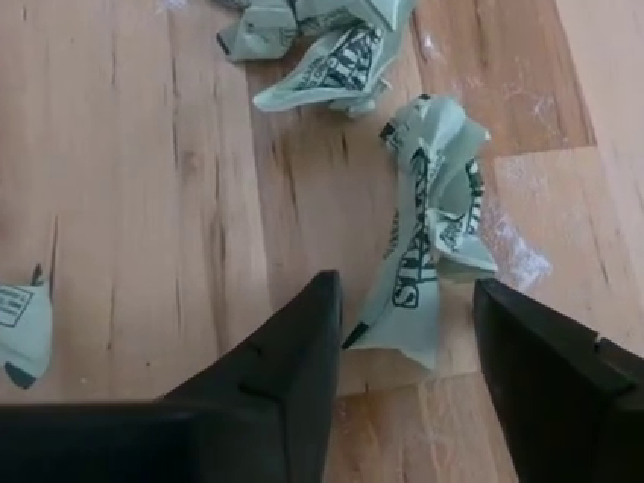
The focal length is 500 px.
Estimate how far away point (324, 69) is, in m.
0.111
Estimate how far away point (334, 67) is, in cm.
11.2
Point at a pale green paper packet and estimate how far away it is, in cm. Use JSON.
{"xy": [435, 138], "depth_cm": 10.6}
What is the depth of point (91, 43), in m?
0.119
